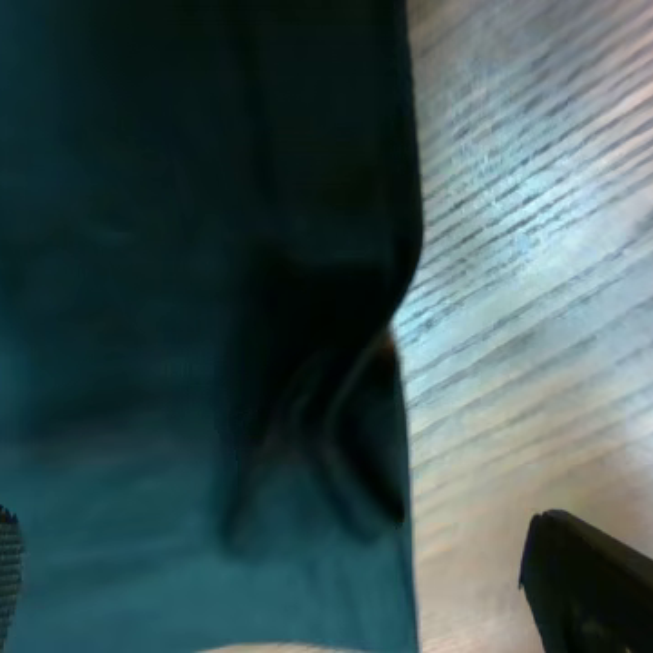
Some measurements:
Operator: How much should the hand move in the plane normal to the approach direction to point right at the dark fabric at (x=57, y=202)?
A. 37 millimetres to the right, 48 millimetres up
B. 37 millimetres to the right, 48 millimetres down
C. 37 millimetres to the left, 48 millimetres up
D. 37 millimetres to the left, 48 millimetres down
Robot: C.
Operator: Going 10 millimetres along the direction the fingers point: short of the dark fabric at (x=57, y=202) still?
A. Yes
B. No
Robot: A.
